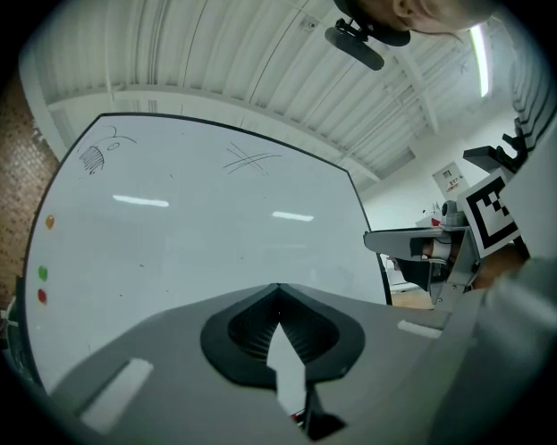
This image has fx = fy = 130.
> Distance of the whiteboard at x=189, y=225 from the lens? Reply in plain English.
Maybe 24.8 centimetres.
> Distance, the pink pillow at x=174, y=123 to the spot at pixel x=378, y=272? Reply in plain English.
I can't tell, because I don't see any pink pillow.
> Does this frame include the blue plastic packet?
No
